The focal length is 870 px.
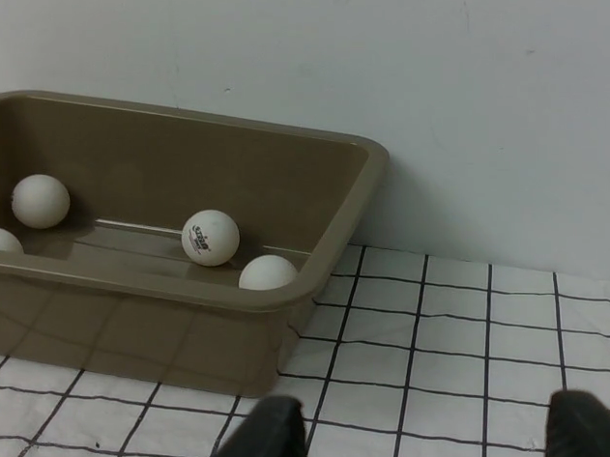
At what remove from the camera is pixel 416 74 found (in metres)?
0.61

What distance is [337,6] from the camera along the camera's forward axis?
0.60 m

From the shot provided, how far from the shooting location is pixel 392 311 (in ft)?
1.99

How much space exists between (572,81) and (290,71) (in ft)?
0.66

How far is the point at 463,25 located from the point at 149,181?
10.48 inches

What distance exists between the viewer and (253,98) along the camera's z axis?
2.156 feet

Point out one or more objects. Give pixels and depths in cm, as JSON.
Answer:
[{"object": "box", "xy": [82, 278], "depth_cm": 47.4}]

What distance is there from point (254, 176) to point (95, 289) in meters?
0.20

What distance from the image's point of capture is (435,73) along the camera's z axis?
23.90 inches

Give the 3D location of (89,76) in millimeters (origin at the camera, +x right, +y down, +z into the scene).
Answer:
(-162, -115, 687)

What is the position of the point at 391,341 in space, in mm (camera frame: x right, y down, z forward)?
(57, 75, 578)

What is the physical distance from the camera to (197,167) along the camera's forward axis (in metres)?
0.67

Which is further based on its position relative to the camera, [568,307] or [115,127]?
[115,127]

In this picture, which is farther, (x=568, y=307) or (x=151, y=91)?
(x=151, y=91)

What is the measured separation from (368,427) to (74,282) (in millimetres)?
181

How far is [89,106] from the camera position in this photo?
675 millimetres

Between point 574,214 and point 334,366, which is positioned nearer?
point 334,366

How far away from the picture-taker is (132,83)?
679 millimetres
